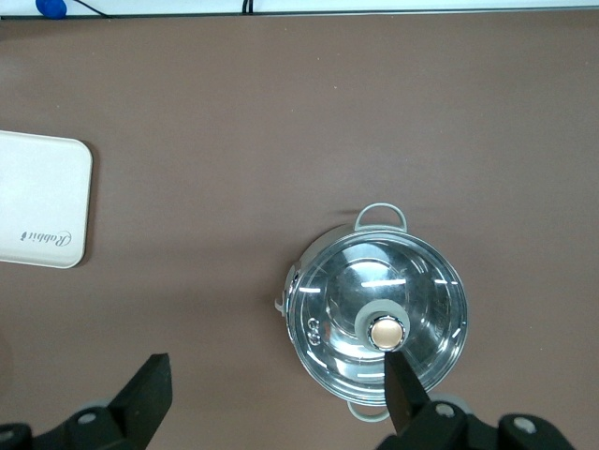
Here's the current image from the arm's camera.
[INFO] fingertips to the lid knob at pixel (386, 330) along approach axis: 256 millimeters
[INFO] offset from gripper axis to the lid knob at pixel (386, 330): right: 113 millimeters and down: 94 millimeters
